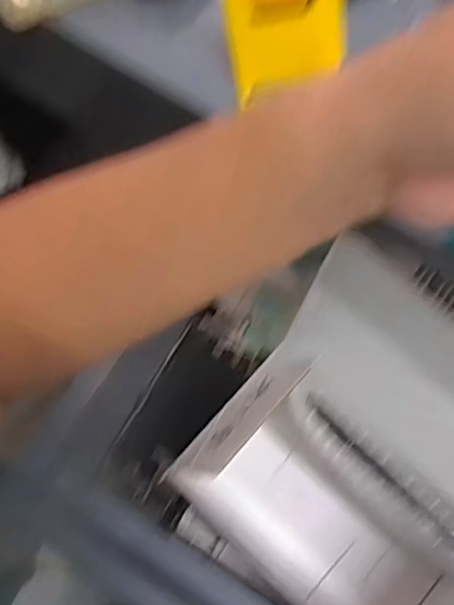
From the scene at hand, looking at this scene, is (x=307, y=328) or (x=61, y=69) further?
(x=61, y=69)

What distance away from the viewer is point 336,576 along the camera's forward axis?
16.18 inches

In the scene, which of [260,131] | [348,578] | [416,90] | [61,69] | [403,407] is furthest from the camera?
[61,69]

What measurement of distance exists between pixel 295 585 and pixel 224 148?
1.102ft

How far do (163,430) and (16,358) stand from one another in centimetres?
21.4

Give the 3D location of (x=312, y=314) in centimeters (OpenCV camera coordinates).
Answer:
(4.9, 0.7, 32.6)

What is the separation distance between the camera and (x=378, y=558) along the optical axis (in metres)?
0.41

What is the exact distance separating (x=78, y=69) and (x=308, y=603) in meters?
0.67

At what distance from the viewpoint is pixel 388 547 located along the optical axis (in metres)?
0.41

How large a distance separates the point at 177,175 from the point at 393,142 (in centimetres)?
8.8

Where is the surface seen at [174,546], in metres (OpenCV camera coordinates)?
(-0.041, 0.188, 0.427)

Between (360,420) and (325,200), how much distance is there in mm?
169

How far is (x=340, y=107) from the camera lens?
8.04 inches

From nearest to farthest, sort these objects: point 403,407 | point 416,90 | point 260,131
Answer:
point 416,90 < point 260,131 < point 403,407

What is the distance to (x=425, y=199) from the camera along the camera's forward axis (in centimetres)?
22.1

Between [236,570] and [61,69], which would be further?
[61,69]

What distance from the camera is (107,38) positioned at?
1.462 feet

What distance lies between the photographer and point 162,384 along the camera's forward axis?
48.3 centimetres

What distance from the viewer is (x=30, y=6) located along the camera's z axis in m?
0.43

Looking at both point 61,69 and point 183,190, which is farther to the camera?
point 61,69

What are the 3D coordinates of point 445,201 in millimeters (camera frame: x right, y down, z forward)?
(86, -39, 221)

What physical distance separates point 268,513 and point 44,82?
0.62 m

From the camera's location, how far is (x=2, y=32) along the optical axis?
76.7 cm
